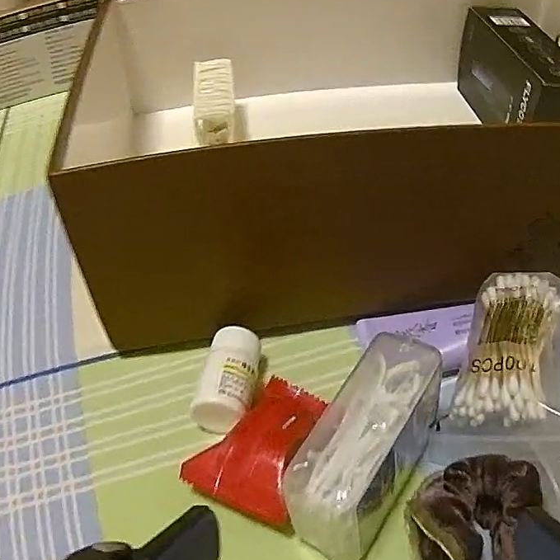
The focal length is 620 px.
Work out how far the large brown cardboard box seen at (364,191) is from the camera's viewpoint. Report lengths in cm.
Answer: 25.8 cm.
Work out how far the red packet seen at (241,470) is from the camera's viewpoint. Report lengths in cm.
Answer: 25.0 cm.
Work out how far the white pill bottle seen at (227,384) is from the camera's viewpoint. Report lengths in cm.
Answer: 27.5 cm.
